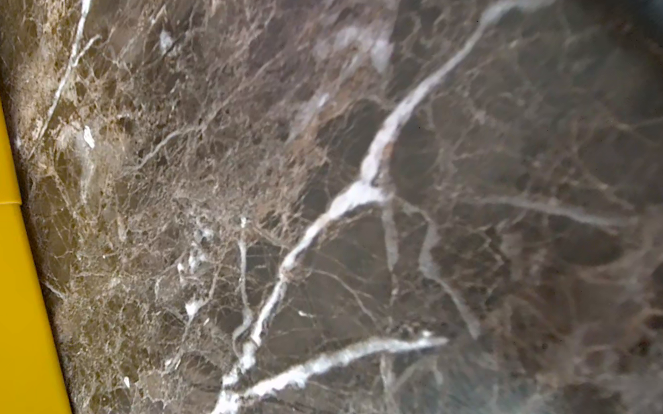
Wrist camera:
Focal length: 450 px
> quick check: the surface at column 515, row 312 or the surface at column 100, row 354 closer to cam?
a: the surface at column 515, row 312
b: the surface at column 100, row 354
a
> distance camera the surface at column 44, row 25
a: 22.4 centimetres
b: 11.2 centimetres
a
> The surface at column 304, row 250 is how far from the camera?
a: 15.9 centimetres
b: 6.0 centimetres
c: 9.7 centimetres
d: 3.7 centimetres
a
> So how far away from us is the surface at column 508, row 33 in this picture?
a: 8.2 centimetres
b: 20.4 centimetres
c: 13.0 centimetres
c
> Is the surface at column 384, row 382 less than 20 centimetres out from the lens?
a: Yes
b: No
a
